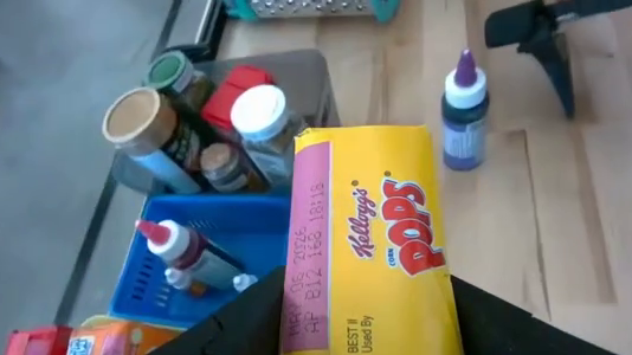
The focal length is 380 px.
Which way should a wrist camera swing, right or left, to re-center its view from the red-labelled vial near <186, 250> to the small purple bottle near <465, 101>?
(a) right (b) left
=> a
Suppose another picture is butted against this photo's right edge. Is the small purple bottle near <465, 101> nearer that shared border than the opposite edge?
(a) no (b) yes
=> b
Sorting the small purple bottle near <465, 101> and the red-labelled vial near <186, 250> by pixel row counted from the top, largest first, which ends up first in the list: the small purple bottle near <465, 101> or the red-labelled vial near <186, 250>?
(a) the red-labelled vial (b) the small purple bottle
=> a
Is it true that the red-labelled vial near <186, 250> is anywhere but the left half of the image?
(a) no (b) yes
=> a
